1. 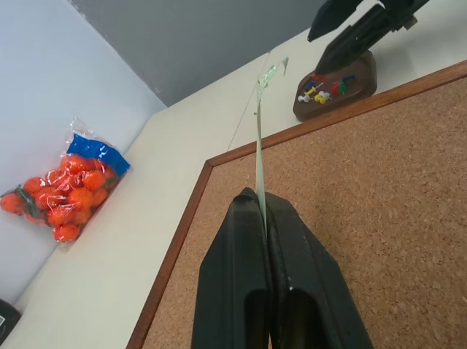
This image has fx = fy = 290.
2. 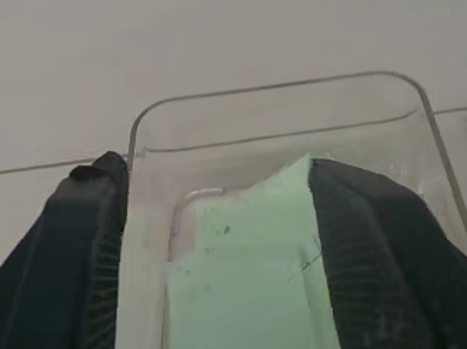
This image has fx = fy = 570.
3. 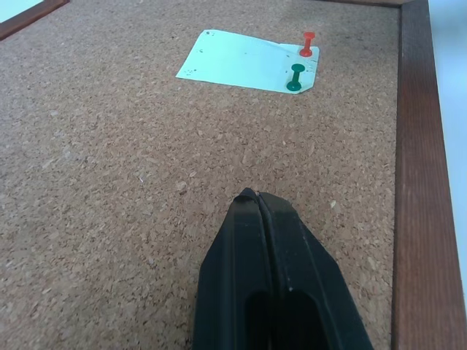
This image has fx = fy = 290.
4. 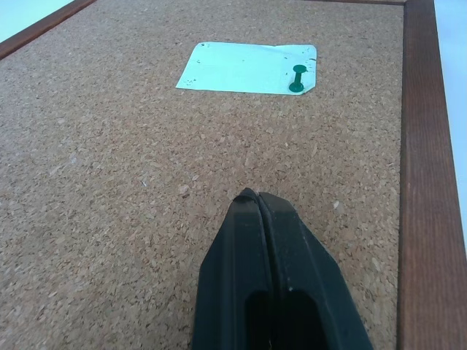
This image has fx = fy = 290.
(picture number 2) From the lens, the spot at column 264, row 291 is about 200 millimeters away.
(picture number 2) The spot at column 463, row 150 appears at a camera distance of 237 millimeters.
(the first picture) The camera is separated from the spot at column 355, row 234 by 181 millimeters.
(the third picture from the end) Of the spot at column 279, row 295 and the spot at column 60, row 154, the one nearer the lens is the spot at column 279, row 295.
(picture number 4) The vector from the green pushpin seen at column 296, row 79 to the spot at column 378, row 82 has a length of 43 millimeters.
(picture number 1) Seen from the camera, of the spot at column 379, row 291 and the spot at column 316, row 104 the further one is the spot at column 316, row 104.
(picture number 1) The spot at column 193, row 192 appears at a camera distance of 342 millimeters.
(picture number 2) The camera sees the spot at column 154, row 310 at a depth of 204 millimeters.
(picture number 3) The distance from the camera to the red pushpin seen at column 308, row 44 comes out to 176 millimeters.
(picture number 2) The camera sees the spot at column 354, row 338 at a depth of 85 millimeters.
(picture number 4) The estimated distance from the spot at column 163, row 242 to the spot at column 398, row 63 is 158 millimeters.
